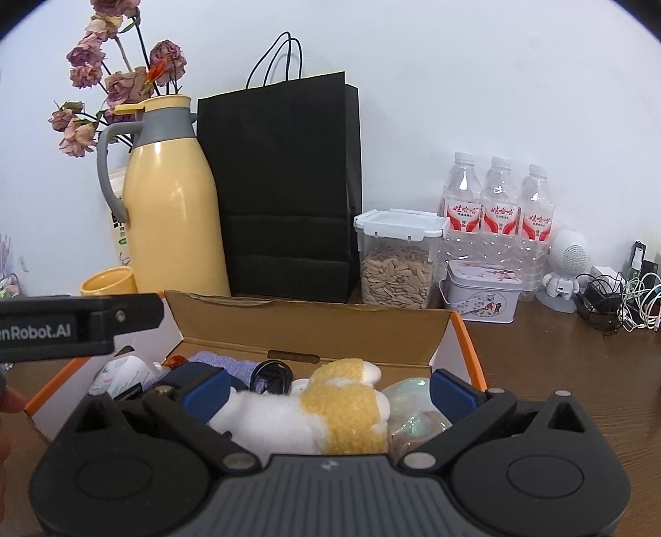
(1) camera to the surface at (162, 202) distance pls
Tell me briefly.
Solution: Somewhere near 31.9 centimeters.
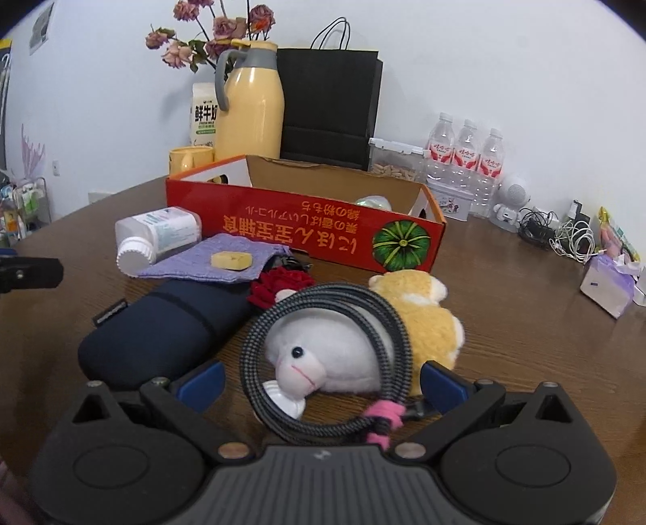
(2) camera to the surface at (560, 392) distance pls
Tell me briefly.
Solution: Somewhere near 6.9 centimeters.
